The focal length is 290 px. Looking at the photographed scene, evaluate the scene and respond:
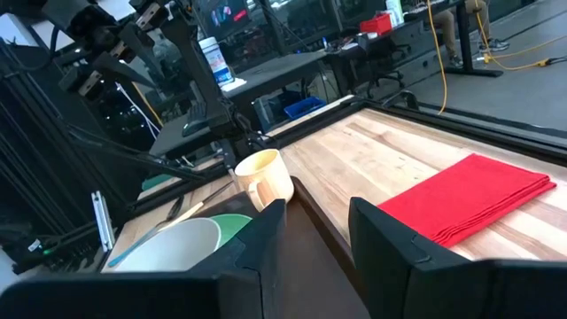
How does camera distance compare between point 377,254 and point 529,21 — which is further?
point 529,21

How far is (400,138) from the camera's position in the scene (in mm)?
581

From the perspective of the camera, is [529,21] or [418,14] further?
[529,21]

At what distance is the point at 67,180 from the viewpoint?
0.70m

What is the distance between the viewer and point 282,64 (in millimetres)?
1292

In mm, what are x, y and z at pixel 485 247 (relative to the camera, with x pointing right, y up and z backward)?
(211, -94, -304)

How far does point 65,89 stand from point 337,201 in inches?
16.89

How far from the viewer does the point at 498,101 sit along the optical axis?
2317mm

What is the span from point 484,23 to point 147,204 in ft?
12.15

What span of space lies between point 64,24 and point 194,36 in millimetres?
303

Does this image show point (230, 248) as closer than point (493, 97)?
Yes

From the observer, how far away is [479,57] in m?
3.17

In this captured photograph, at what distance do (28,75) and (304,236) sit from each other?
2.202ft

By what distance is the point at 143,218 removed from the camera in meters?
0.73

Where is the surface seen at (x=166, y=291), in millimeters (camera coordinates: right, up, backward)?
(-15, -16, -35)

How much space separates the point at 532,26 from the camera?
3.41m

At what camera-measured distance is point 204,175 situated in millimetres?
766

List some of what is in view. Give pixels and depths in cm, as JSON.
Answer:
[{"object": "cup", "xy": [264, 177], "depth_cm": 48.1}]
